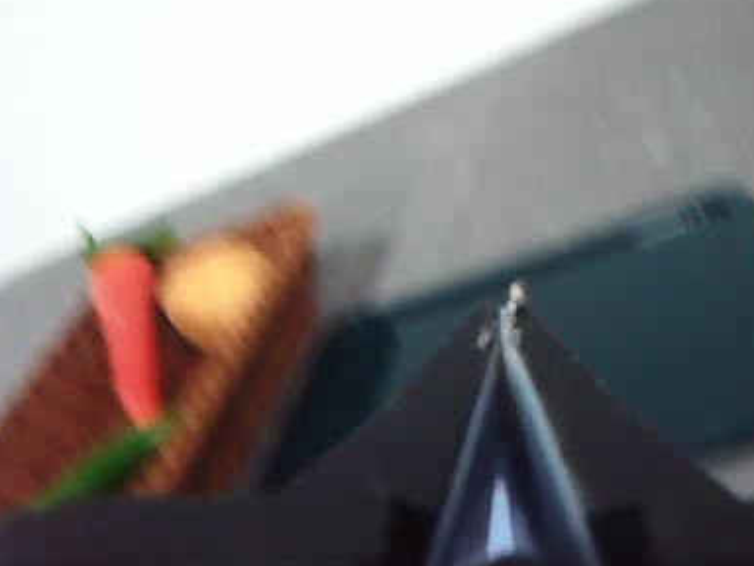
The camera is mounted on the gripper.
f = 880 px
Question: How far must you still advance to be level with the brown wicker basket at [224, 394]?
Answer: Still 10.2 inches.

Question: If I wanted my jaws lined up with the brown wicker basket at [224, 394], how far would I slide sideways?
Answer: 5.3 inches left.

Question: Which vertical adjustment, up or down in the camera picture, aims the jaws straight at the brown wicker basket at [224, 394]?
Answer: In the picture, down.

